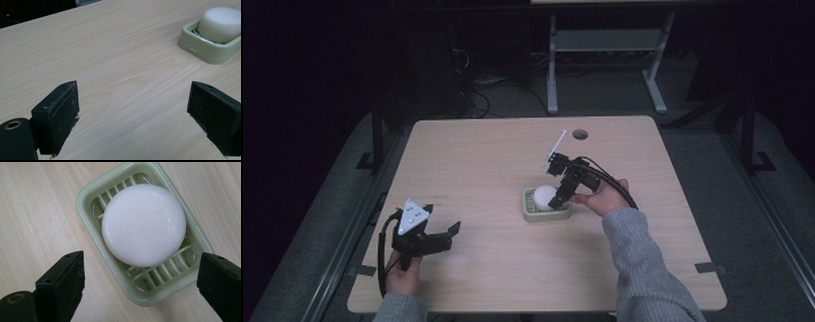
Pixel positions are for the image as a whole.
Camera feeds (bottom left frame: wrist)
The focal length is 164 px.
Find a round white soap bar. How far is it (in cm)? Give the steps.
Pixel: (144, 225)
Endpoints: (139, 183), (147, 267)
Size in the image = √((147 − 139)² + (267 − 183)²) = 84 px
Real size ≈ 6.4 cm
Depth = focal length × real size / size in the image = 164 × 6.4 / 84 = 12.5 cm
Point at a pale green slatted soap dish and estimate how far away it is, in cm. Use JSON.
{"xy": [148, 294], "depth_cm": 14.6}
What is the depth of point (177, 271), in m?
0.154
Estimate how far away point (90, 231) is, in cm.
14.4
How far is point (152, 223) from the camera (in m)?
0.120
